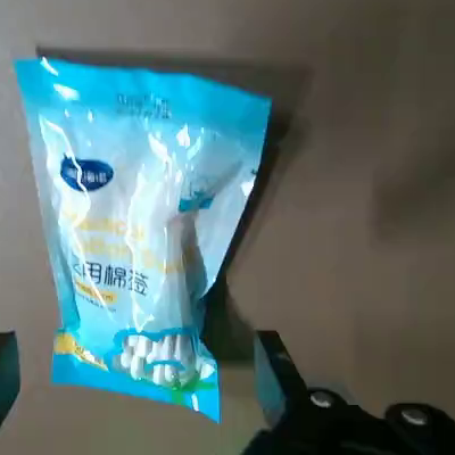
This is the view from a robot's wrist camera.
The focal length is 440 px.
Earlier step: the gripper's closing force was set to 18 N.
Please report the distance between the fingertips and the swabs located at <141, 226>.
Roughly 4.5 cm.
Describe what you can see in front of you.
A blue and white plastic packet of cotton swabs lies on a plain brownish surface, casting a dark shadow to its right. Some white swab tips show through a clear window near its bottom. Dark gripper parts come into view at the lower edges.
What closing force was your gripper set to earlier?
18 N
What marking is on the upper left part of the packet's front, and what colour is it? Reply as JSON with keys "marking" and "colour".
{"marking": "oval logo with white lettering", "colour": "dark blue"}
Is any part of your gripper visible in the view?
Yes, it is.
